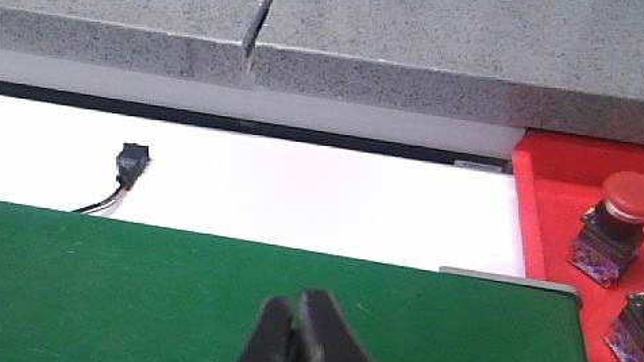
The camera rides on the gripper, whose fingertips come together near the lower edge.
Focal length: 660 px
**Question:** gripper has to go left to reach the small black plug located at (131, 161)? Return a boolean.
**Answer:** true

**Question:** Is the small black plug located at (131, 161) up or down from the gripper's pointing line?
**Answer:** To aim directly at the small black plug located at (131, 161), the end effector must shift, in its own frame, down.

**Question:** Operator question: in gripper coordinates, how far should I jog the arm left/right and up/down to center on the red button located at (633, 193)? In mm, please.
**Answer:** To line the gripper up with the red button located at (633, 193) in its own frame, it should move 208 mm to the right and 92 mm down.

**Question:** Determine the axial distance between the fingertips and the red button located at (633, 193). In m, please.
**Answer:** Close to 0.288 m.

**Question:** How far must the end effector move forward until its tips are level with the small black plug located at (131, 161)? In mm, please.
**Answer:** 383 mm in the pointing direction.

